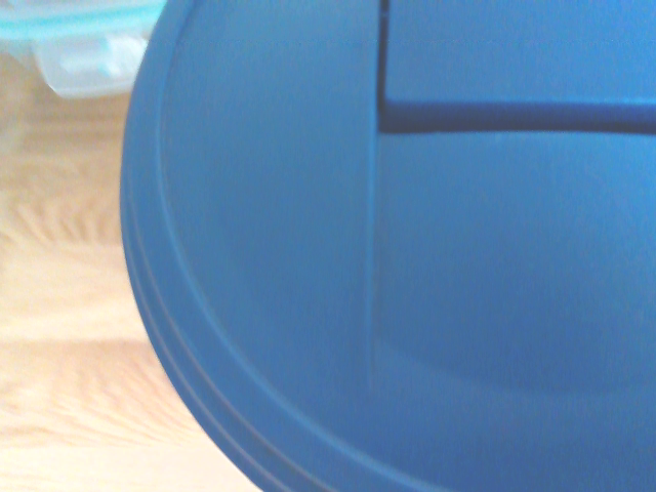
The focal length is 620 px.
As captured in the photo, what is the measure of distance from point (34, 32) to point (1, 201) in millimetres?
94

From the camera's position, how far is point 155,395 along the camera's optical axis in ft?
0.998

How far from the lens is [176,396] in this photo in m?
0.304

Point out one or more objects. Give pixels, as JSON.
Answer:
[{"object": "blue lid", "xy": [410, 257]}]

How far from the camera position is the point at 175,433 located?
0.983 ft

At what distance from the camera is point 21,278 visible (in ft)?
1.048

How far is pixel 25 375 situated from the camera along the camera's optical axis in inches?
12.03

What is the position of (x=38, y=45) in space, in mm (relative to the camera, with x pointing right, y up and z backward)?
(-137, 92, -295)

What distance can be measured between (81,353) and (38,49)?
0.147 metres

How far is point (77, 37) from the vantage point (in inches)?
11.56

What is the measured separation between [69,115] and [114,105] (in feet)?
0.081

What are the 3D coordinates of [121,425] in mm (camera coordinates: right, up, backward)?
(-99, -89, -300)

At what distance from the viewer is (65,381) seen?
0.305m

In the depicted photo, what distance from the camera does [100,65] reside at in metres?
0.304

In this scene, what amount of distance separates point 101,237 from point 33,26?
0.347 feet
